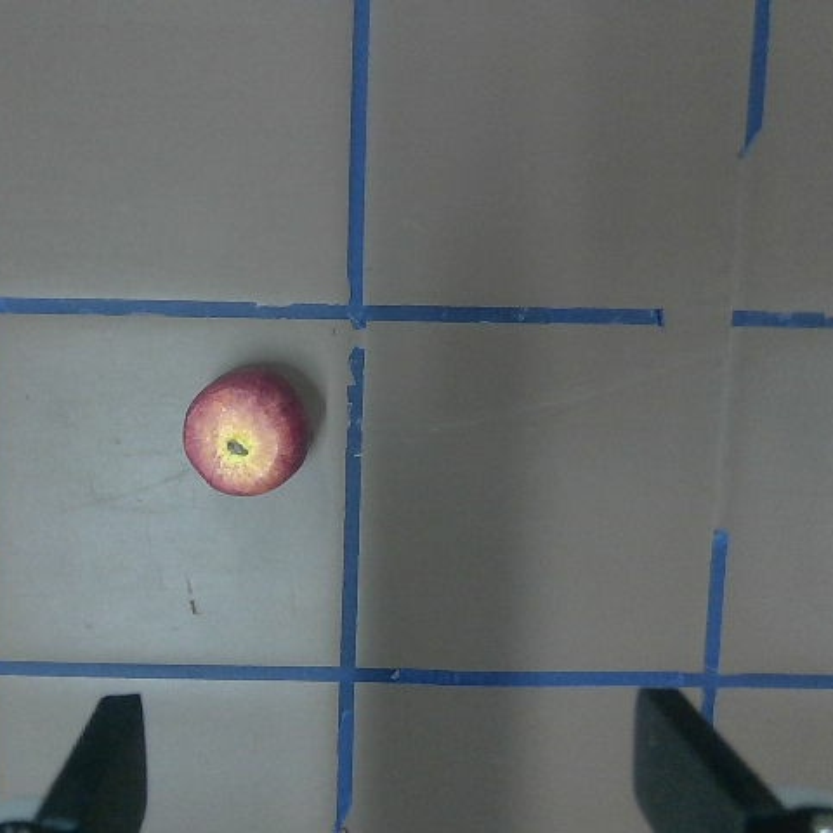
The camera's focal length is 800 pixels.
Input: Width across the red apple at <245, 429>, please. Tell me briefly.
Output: Maybe 7.1 cm.
